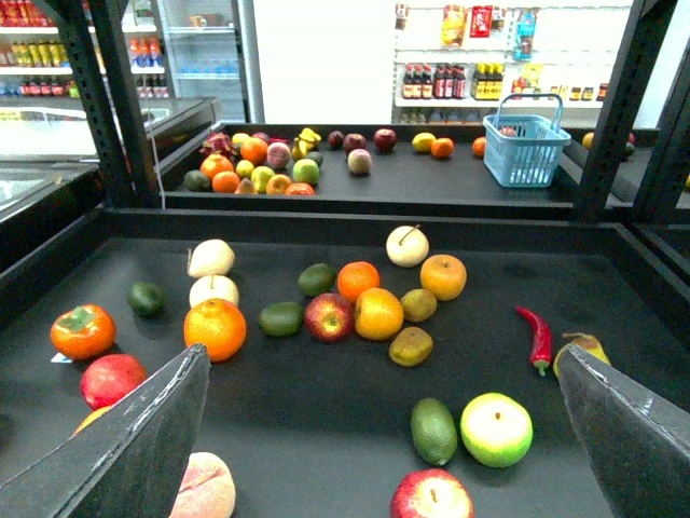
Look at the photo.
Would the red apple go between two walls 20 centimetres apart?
Yes
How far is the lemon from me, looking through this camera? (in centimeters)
69.3 centimetres
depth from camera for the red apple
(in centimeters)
69.0 centimetres
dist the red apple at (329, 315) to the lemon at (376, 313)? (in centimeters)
7.6 centimetres
